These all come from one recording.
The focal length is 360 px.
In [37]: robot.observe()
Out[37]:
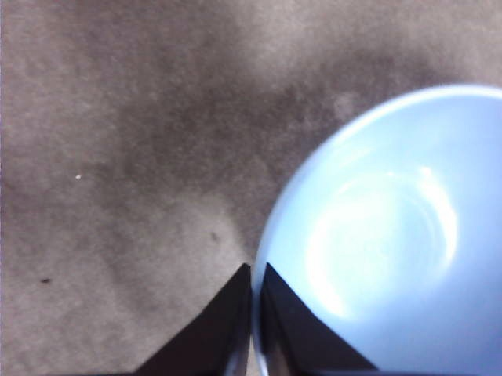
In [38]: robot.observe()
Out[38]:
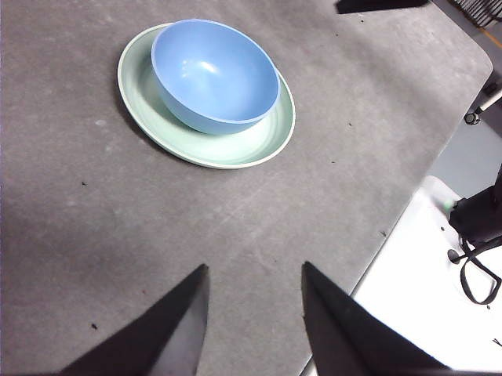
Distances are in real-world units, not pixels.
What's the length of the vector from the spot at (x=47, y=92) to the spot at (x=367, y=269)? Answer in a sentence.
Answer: Measured point to point, the spot at (x=47, y=92) and the spot at (x=367, y=269) are 37.6 cm apart.
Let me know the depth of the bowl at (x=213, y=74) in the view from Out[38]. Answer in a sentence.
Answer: Looking through the camera, the bowl at (x=213, y=74) in the view from Out[38] is about 42.9 cm away.
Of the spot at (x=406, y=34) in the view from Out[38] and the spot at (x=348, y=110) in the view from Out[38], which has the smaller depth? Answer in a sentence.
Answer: Of the spot at (x=406, y=34) in the view from Out[38] and the spot at (x=348, y=110) in the view from Out[38], the lower depth value goes to the spot at (x=348, y=110) in the view from Out[38].
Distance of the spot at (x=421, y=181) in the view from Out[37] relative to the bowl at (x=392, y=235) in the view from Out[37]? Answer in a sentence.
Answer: Going straight from the bowl at (x=392, y=235) in the view from Out[37] to the spot at (x=421, y=181) in the view from Out[37] covers 2.6 cm.
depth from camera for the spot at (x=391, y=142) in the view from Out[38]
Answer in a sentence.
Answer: Seen from the camera, the spot at (x=391, y=142) in the view from Out[38] lies at a depth of 51.3 cm.
